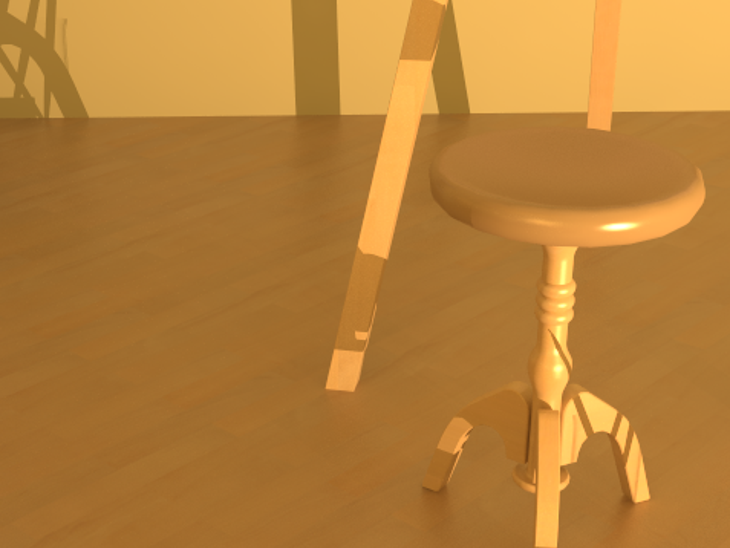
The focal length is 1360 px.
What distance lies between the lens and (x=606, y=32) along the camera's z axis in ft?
9.27

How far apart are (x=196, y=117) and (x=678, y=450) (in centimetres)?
201

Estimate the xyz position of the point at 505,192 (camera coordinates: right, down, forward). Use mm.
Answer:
(173, -101, 1690)

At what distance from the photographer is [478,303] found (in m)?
2.67

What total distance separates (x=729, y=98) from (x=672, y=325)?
1456mm

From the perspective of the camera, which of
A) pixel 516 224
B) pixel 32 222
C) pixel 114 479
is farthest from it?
pixel 32 222

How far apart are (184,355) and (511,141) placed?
856 millimetres

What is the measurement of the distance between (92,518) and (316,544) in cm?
34

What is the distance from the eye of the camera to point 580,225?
1605mm

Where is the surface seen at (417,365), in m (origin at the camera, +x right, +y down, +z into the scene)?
(0.09, 0.16, 2.43)

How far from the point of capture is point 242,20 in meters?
3.69

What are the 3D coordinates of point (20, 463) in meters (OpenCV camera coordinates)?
(-0.54, 0.30, 2.10)

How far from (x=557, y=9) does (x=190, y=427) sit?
1.97 m

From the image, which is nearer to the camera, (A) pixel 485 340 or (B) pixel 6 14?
(A) pixel 485 340

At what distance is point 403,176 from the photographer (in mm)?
2234

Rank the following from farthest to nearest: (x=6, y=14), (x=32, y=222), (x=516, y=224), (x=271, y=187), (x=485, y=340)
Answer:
(x=6, y=14) > (x=271, y=187) > (x=32, y=222) > (x=485, y=340) > (x=516, y=224)

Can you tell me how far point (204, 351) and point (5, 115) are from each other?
5.17 feet

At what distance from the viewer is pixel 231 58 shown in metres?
3.73

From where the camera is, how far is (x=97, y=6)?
3.65 meters

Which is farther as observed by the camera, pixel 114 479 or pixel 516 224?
pixel 114 479

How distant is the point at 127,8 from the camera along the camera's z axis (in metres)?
3.65

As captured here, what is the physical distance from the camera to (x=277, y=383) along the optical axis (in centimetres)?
236

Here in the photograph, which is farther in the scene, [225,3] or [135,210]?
[225,3]
